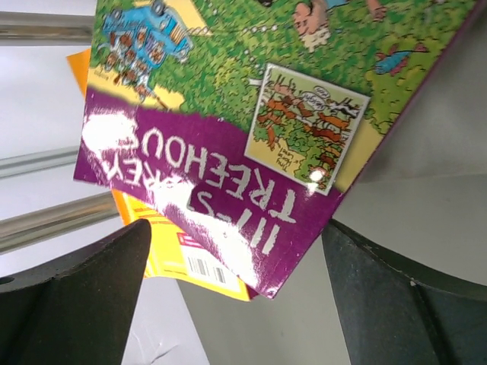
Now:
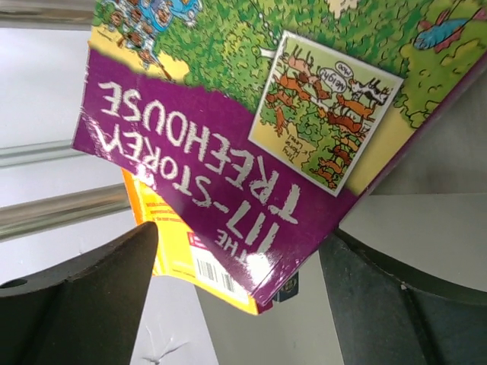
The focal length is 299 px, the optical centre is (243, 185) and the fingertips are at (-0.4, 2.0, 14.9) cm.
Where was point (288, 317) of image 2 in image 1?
[278, 306]
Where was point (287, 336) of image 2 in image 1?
[277, 325]
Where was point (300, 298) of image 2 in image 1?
[293, 283]
